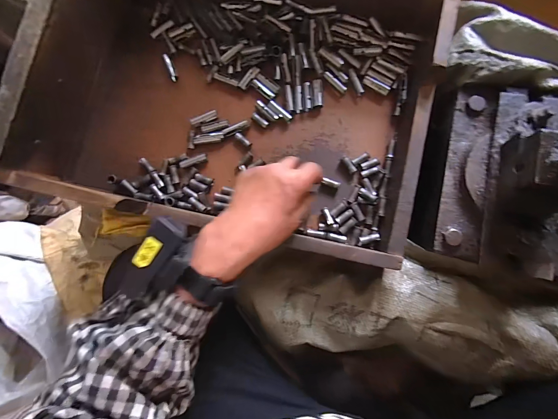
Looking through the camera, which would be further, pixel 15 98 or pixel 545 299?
pixel 545 299

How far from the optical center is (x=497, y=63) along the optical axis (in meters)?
0.320

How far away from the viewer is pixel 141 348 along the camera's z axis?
0.244 m

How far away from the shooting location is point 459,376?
37.0 cm

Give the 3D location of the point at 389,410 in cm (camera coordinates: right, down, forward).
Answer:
(19.1, 34.5, 50.1)

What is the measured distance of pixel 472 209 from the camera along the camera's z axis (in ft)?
1.069

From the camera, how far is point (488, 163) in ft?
1.047

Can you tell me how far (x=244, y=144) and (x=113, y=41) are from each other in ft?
0.781

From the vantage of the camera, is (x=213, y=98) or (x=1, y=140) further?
(x=213, y=98)

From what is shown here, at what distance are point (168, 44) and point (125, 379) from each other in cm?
40.6

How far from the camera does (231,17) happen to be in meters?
0.381

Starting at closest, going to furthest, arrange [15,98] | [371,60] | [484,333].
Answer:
[15,98] → [484,333] → [371,60]

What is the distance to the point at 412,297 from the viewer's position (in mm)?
347

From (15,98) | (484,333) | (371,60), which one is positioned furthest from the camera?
(371,60)

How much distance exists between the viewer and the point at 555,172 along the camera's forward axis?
0.246m

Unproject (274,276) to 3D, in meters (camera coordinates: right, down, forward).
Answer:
(-0.005, 0.089, 0.389)

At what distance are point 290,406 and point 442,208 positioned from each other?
12.19 inches

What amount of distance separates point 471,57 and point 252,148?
292 mm

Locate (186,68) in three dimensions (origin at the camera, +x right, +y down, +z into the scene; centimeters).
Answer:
(-13.1, -20.1, 40.5)

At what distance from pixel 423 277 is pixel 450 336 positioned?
0.076 meters

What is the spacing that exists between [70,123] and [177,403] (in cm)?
35.3

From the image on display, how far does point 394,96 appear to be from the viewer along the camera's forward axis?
37.8cm
